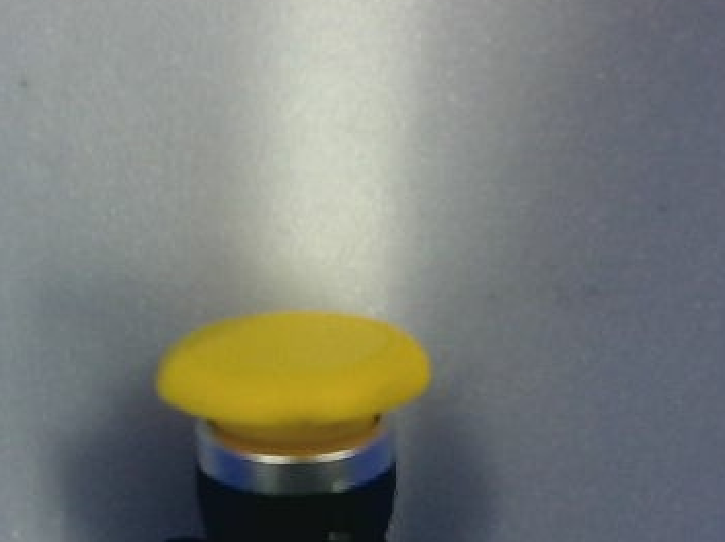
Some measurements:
Give me the longest visible dimension of the yellow button. Round it. Tell me briefly.
=> Maybe 4 centimeters.
